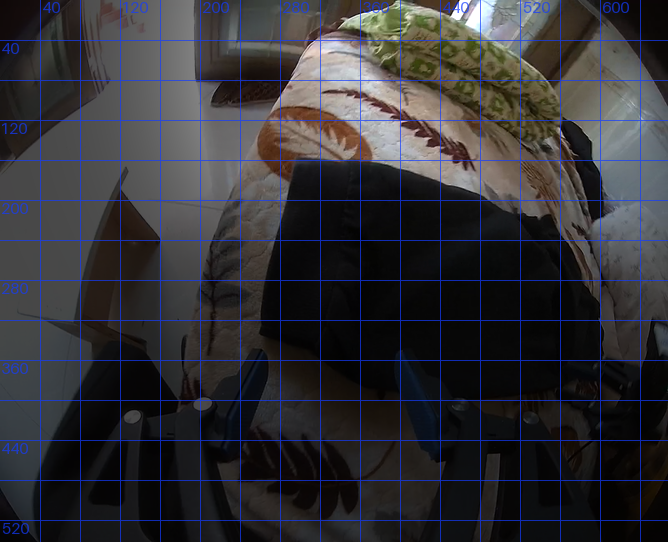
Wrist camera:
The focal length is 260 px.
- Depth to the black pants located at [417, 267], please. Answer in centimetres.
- I'd say 17.0 cm.
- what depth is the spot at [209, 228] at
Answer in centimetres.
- It's roughly 61.2 cm from the lens.
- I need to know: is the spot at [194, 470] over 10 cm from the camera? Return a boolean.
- False
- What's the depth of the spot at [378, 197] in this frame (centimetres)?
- It's 16.4 cm away.
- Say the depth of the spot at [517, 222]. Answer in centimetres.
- I'd say 20.0 cm.
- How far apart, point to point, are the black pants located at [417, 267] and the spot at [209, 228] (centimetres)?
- Somewhere around 59.8 cm.
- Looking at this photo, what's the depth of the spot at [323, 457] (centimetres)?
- It's roughly 13.6 cm from the lens.
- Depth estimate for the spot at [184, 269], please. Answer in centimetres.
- It's roughly 56.1 cm from the lens.
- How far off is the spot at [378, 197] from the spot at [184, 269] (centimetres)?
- Looks like 55.8 cm.
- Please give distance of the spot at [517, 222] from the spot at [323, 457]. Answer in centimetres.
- ~26.6 cm
